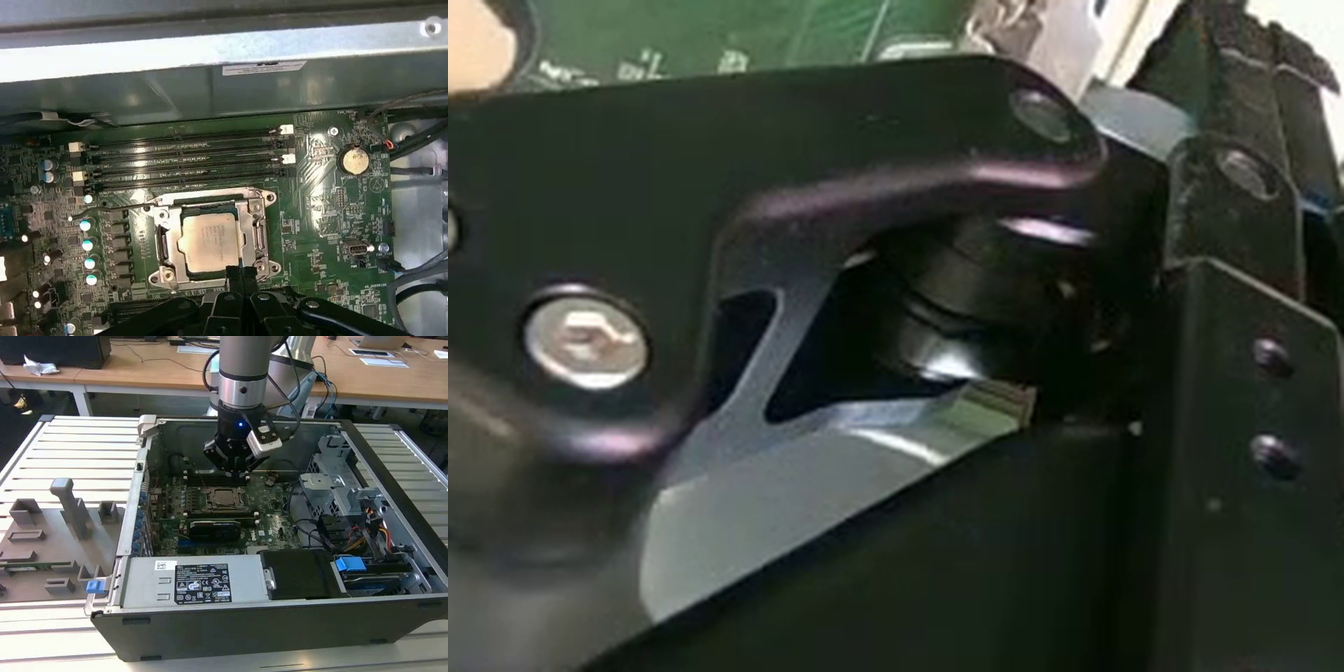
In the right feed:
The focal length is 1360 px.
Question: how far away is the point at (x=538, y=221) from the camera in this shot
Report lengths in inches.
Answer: approximately 3.1 inches

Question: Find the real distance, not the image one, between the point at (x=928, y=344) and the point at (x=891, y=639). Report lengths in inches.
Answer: approximately 1.6 inches

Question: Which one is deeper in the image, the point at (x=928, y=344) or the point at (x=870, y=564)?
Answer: the point at (x=928, y=344)

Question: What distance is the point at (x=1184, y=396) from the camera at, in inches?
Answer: approximately 3.3 inches

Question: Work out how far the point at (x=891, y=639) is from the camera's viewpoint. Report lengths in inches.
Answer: approximately 2.8 inches

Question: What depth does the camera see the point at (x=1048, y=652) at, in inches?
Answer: approximately 2.9 inches

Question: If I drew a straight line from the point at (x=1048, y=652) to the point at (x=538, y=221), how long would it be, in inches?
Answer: approximately 1.4 inches

